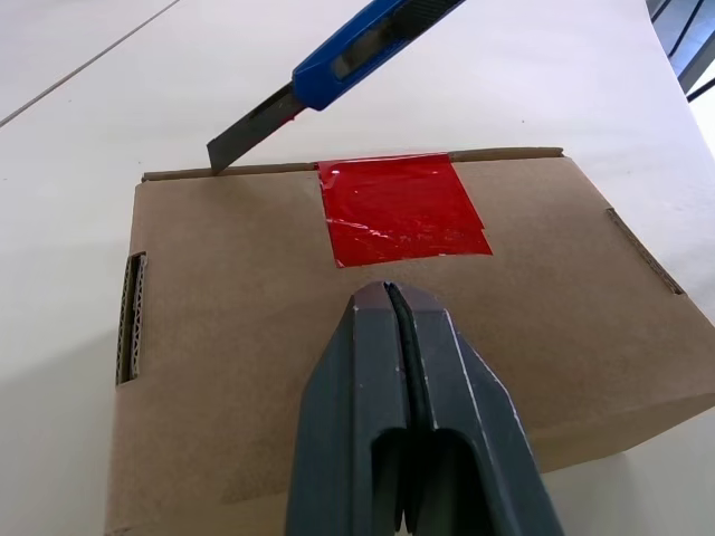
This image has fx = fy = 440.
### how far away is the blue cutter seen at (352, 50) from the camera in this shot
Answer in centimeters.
It's 12.0 centimeters away.

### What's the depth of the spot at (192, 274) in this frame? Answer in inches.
The spot at (192, 274) sits about 4.4 inches away.

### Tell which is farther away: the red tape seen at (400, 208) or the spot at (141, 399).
The red tape seen at (400, 208) lies farther out.

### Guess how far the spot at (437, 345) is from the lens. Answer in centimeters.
The camera is 6.8 centimeters from the spot at (437, 345).

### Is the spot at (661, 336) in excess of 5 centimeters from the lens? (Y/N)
Y

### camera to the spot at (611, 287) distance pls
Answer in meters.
The depth is 0.121 meters.

